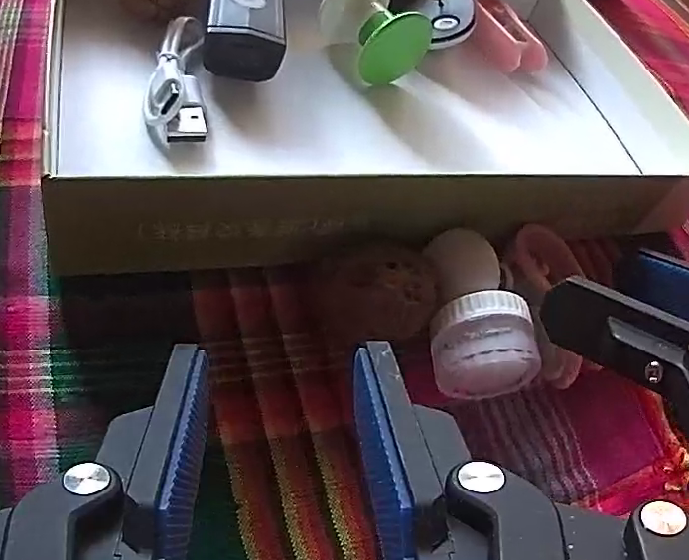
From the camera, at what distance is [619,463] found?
16.3cm

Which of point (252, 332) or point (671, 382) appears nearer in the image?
point (671, 382)

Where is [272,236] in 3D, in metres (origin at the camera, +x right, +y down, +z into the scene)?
(-0.018, -0.011, 0.149)

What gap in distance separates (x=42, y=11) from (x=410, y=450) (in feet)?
0.671

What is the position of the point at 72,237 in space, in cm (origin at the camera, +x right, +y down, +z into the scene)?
(-6.2, -0.9, 13.0)

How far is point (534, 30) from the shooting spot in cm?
29.9

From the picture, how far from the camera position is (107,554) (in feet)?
0.227

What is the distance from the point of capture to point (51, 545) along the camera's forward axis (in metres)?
0.064

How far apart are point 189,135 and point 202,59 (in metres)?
0.044

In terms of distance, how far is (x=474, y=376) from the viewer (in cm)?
14.7

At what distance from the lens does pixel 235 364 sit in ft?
0.479

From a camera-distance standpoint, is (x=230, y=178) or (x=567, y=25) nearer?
(x=230, y=178)

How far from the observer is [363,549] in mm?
130

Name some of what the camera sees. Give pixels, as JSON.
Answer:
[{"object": "usb cable", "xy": [172, 107]}]

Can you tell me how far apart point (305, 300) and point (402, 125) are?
0.086 metres

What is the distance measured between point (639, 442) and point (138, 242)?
0.155 metres

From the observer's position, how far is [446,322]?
5.89 inches
